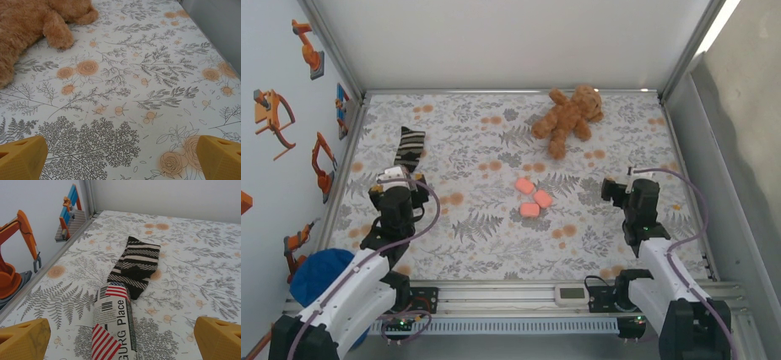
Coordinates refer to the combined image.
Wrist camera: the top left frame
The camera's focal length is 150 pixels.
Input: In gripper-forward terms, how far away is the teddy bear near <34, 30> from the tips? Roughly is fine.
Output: 9 inches
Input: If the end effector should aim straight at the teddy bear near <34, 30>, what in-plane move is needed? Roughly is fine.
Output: Left: 7 inches, then up: 2 inches
